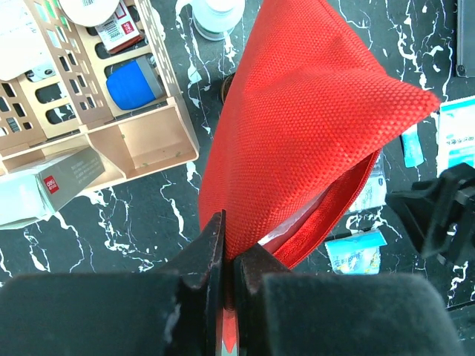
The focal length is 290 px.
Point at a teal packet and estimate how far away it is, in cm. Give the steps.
Location: (353, 255)
Edges: (331, 262), (379, 250)
Size in the image = sqrt((379 - 331)**2 + (262 - 250)**2) = 49 px
True size ~ 7.0 cm
Distance from the camera = focal length * true size / size in the image = 290 * 7.0 / 49 = 41.4 cm
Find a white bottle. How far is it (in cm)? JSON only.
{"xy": [217, 18], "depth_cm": 24.0}
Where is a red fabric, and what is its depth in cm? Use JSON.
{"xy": [312, 110], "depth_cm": 8.6}
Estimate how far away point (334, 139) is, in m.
0.079
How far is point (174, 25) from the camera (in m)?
0.309
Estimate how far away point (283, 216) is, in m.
0.088
